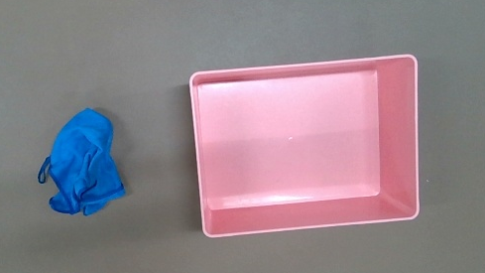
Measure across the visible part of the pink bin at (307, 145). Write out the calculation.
Real size ~ 33.2 cm
Edges: (197, 155), (417, 137)
Apparent size = sqrt((417 - 197)**2 + (155 - 137)**2) = 221 px
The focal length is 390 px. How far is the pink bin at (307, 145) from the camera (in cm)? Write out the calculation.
Distance = focal length * real size / apparent size = 390 * 33.2 / 221 = 58.6 cm
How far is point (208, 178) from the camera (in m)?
0.65
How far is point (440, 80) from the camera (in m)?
0.63
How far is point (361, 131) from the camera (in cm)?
63.8
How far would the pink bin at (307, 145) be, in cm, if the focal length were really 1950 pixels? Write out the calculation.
Distance = focal length * real size / apparent size = 1950 * 33.2 / 221 = 292.9 cm
